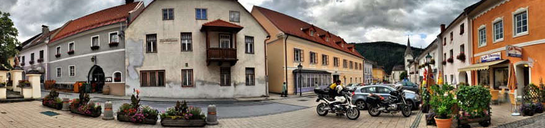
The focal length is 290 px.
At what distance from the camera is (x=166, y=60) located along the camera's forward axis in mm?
20449

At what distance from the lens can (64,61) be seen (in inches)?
1083

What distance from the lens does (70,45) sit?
1062 inches

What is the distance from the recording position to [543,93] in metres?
11.2

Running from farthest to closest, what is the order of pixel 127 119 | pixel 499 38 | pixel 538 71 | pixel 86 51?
pixel 86 51, pixel 499 38, pixel 538 71, pixel 127 119

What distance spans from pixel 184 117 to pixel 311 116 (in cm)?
499

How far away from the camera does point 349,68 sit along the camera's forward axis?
4223 centimetres

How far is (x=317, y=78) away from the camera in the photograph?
3070 centimetres

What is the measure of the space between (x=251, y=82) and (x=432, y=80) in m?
13.3

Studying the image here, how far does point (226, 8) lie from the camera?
71.0 ft

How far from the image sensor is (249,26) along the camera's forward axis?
889 inches

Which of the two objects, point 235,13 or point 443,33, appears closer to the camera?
point 235,13

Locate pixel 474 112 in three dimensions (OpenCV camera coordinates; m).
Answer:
(5.73, 1.38, 8.24)

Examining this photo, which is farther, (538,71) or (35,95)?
(35,95)

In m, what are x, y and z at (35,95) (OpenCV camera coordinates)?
(-13.08, 1.72, 16.54)

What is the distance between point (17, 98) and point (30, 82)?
127cm

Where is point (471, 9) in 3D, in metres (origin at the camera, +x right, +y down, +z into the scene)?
(11.65, -3.17, 16.90)

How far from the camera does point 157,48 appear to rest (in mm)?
20594

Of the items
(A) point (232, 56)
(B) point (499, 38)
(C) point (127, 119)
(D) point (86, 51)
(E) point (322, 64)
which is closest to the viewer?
(C) point (127, 119)

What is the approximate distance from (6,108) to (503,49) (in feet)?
74.4

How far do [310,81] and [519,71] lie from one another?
1759 cm

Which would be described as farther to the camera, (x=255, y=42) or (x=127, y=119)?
(x=255, y=42)

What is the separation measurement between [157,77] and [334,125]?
14.9m
